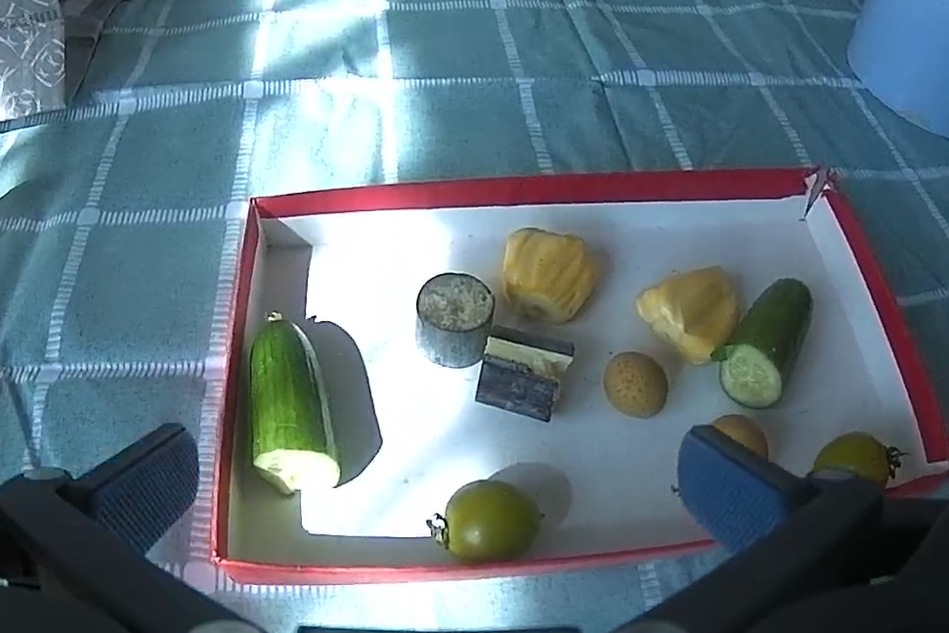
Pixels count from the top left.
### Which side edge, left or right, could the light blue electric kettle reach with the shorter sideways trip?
right

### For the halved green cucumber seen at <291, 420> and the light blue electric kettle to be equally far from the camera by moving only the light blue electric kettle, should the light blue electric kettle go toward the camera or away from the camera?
toward the camera

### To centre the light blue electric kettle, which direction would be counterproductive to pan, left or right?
left

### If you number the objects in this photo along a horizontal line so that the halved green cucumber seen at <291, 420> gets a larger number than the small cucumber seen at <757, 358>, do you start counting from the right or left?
right

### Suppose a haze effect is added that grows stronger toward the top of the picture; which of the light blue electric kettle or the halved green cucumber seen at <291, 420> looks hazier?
the light blue electric kettle

